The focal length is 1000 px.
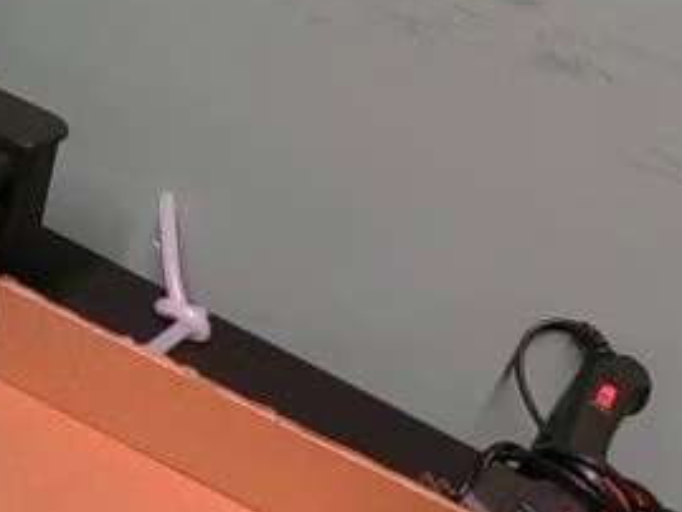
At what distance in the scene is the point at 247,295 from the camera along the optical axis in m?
0.459

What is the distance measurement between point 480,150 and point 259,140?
9.7 centimetres

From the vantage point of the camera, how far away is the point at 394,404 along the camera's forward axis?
44.6 cm

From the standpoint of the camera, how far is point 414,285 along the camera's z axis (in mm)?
424

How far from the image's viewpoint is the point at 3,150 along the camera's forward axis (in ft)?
1.168

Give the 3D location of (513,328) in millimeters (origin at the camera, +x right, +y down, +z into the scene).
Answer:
(72, 30, 411)

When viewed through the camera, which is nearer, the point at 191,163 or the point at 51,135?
the point at 51,135

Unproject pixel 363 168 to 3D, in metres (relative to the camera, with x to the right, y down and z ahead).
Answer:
(0.010, -0.036, 0.418)

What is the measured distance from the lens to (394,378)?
44.2 cm

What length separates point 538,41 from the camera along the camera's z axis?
1.224 ft

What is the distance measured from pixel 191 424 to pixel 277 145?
0.442ft

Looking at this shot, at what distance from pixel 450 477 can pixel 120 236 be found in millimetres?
193

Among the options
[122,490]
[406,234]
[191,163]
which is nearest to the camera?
[122,490]

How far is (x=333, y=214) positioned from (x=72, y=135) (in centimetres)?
13.2

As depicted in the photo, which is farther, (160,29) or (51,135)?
(160,29)

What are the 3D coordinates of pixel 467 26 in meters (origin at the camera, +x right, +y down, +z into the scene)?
(0.049, -0.087, 0.383)

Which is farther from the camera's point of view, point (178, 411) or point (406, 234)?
point (406, 234)

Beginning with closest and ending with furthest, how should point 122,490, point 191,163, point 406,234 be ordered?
point 122,490 < point 406,234 < point 191,163

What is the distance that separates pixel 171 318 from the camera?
0.433m

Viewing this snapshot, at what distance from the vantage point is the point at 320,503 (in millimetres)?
340

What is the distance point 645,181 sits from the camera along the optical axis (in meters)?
0.371

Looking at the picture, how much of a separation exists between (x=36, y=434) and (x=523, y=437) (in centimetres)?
19.7

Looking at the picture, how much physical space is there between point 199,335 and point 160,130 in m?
0.094
